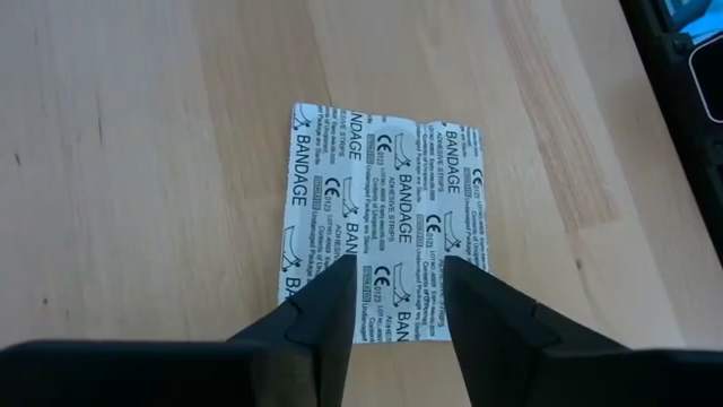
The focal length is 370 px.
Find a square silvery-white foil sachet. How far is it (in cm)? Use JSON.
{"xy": [384, 221], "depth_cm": 14.5}
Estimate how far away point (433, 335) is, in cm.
14.0
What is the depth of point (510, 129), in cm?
17.2
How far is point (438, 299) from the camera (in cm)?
14.4
